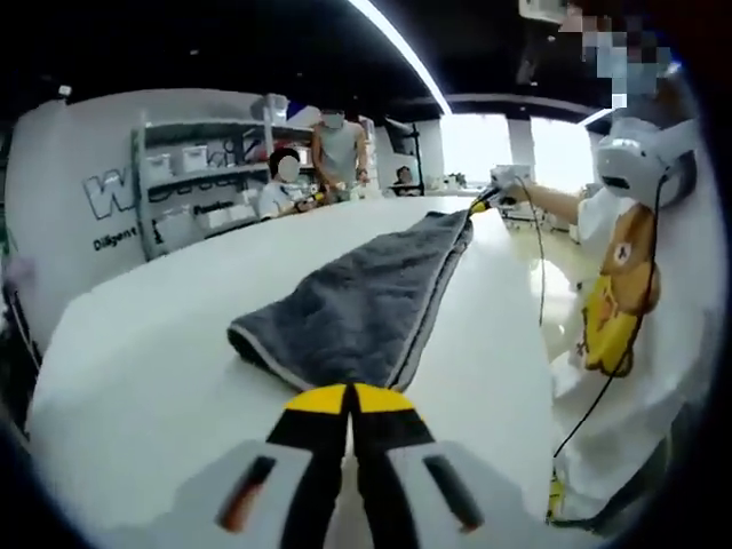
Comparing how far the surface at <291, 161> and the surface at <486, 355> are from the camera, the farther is the surface at <291, 161>.
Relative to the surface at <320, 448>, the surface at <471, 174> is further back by 4.98 meters.
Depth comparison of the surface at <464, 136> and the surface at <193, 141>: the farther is the surface at <464, 136>.
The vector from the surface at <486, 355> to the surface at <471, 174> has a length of 6.07 meters.
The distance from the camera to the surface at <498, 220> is 0.72 meters.
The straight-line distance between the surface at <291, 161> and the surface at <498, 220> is 1.62 meters.
